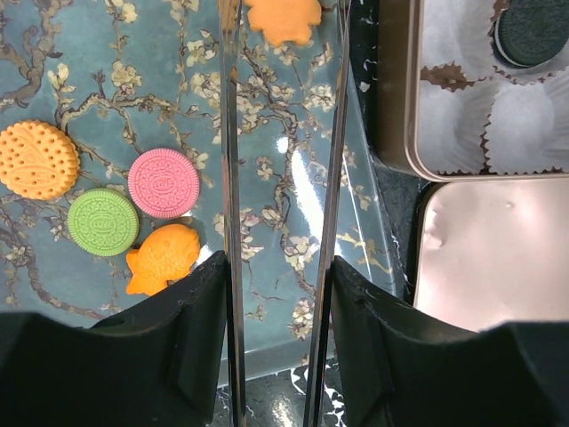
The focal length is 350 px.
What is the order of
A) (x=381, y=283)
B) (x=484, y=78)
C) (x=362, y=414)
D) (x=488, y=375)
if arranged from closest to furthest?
(x=488, y=375), (x=362, y=414), (x=484, y=78), (x=381, y=283)

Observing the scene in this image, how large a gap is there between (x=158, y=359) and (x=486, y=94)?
0.731 ft

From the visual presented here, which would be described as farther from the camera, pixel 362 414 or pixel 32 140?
pixel 32 140

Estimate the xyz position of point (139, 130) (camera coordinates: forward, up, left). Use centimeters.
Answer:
(21.6, 5.4, 9.2)

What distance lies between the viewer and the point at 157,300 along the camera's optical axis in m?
0.09

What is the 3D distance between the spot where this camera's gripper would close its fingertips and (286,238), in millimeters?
90

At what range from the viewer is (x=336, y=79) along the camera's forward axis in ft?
0.71

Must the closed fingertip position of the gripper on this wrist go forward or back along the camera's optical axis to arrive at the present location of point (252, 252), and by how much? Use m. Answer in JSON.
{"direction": "forward", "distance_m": 0.091}

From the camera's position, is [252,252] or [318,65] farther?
[252,252]

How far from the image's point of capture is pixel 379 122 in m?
0.22

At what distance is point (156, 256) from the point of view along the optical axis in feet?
0.71

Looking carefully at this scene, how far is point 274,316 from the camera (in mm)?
253

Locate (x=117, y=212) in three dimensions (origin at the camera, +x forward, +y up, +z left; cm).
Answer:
(22.0, 0.3, 10.7)

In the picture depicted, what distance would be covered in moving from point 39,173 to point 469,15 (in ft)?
0.91

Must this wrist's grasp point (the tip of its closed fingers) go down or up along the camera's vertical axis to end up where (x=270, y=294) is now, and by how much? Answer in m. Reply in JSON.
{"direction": "down", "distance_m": 0.037}

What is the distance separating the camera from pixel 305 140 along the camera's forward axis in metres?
0.23

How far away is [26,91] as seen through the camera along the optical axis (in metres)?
0.21

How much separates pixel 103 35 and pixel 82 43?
0.045 feet

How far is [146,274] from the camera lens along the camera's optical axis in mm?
223

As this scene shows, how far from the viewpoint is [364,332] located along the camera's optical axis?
0.285 feet

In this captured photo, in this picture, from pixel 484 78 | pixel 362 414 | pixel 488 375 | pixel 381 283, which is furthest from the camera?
pixel 381 283

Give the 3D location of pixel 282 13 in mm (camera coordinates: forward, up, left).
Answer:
(195, 115, 2)

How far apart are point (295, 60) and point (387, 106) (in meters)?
0.06

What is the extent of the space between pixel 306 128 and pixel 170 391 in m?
0.18

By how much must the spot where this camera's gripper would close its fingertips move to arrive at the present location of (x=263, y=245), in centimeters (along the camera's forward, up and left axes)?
(9.0, 0.0, 1.3)

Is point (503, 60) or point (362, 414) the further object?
point (503, 60)

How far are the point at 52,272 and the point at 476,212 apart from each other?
0.982ft
